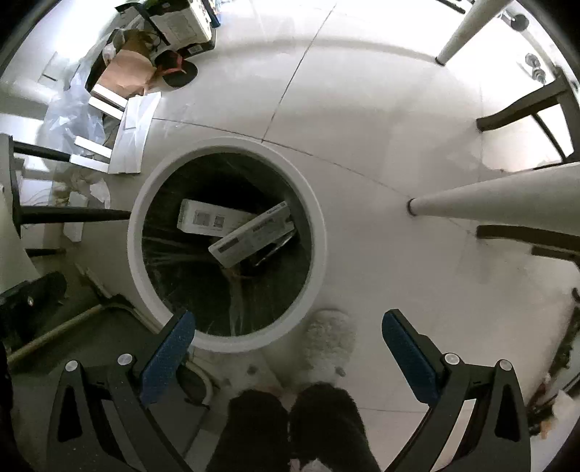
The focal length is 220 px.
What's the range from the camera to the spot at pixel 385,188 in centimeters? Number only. 45.2
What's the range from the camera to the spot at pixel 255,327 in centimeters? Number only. 26.3
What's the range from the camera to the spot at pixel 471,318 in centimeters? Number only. 46.2
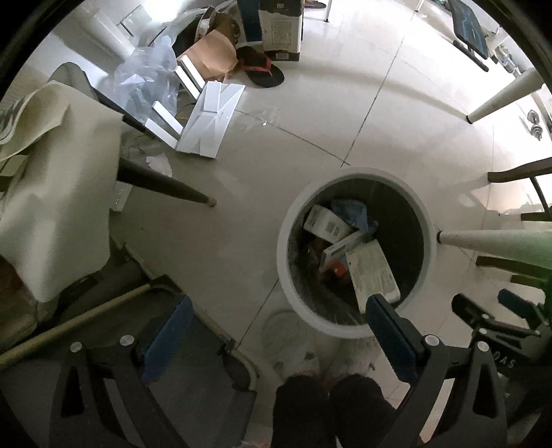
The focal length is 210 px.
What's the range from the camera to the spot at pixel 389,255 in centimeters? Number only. 37.1
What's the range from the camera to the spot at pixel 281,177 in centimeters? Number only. 53.3
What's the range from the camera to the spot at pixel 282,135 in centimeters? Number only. 53.1
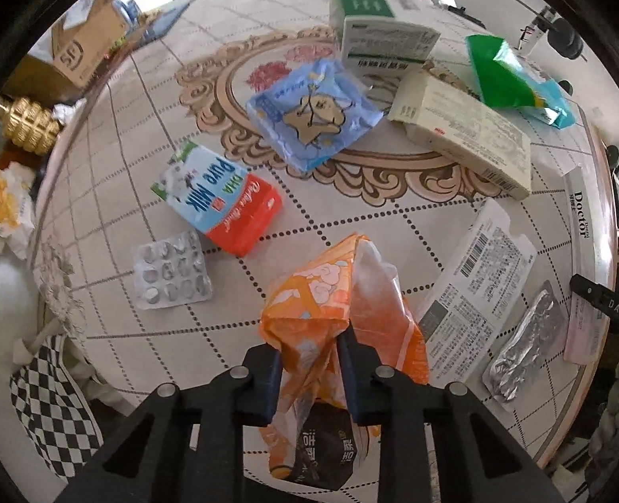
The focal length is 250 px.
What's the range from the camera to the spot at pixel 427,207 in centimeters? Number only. 16.7
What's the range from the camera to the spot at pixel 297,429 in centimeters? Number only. 9.8
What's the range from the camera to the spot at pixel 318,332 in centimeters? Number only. 9.5
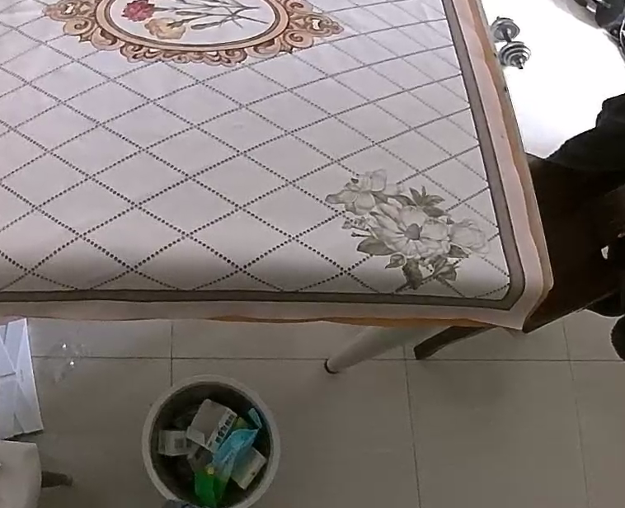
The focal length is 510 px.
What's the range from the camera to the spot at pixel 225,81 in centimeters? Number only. 56.3
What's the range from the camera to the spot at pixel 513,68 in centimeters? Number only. 199.3
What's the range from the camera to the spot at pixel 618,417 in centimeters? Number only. 138.2
